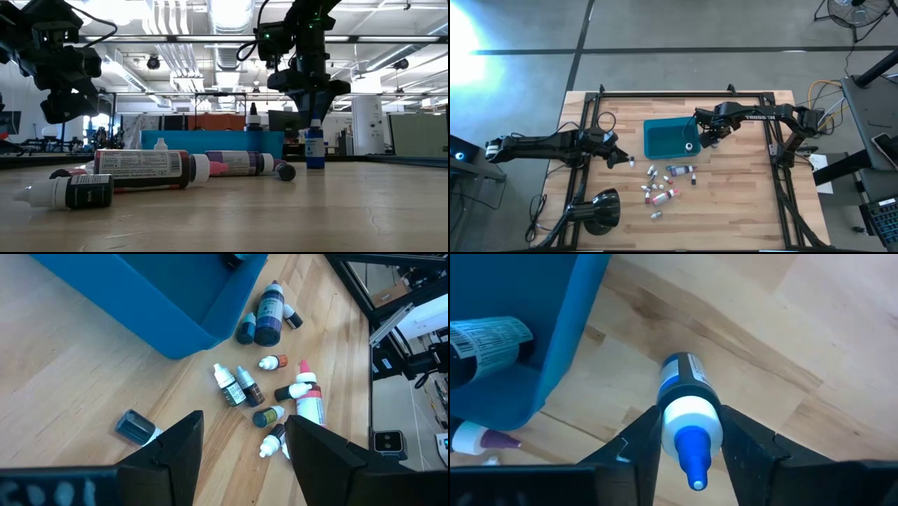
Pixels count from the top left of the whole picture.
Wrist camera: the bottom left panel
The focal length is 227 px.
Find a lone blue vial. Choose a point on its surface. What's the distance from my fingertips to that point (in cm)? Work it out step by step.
Where the fingertips would meet: at (247, 421), depth ≈ 11.0 cm
Lone blue vial: at (134, 426), depth ≈ 16.9 cm
Forward = object depth - fingertip depth = 16.9 - 11.0 = 5.9 cm
Right of the fingertips ≈ -7.8 cm
Down from the fingertips ≈ 1.4 cm
Total distance = √(forward² + right² + down²) = √(5.9² + (-7.8)² + 1.4²) = 9.9 cm
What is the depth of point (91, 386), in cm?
17.4
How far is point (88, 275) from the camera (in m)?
0.165
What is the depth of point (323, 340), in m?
0.453
